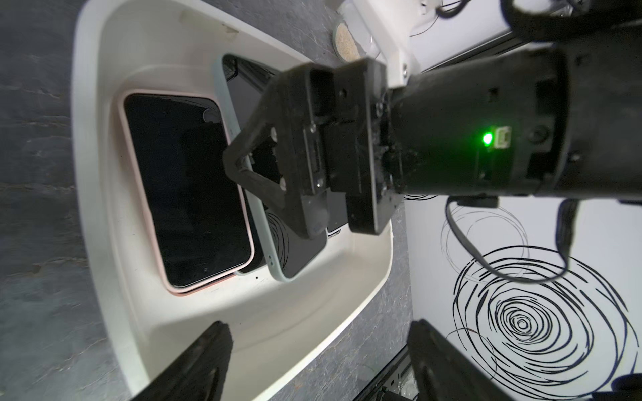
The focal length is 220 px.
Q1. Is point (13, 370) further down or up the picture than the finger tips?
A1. down

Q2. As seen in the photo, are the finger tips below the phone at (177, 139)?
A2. yes

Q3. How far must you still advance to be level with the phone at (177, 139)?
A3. ~11.8 cm

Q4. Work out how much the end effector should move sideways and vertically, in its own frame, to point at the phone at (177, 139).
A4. 11.2 cm left and 4.9 cm up

